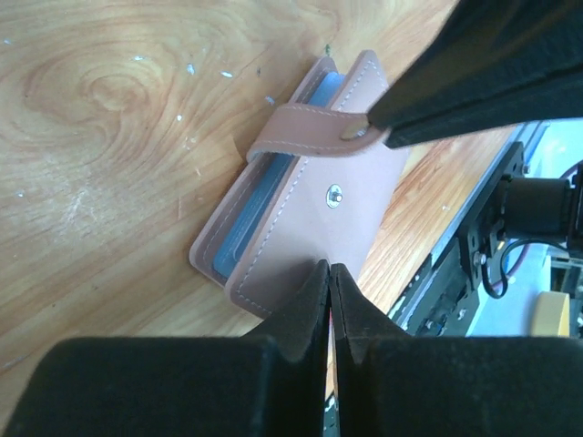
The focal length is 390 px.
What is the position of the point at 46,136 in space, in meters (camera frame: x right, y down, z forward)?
(-0.060, -0.020, 0.103)

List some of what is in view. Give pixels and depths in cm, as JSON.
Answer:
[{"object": "card holder", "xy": [300, 219], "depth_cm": 13.5}, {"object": "strap", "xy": [304, 126], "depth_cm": 12.9}]

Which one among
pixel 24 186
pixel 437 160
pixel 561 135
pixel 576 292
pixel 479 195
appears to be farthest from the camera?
pixel 576 292

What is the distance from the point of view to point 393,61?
219 mm

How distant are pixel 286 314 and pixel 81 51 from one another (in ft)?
0.279

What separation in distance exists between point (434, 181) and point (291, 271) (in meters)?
0.178

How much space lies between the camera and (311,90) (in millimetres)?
166

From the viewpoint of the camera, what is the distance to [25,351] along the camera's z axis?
10.4cm

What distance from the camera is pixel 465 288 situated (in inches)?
13.01

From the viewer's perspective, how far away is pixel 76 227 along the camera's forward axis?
0.359ft

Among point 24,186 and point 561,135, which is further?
point 561,135

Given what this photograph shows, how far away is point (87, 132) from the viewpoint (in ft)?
0.359

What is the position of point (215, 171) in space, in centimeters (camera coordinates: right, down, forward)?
(-2.6, -1.6, 14.0)

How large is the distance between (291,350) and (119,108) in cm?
8.4

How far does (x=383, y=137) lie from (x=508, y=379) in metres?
0.087

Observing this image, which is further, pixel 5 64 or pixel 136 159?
pixel 136 159

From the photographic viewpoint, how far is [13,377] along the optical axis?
0.335ft

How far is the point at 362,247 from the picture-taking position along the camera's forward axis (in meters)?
0.171
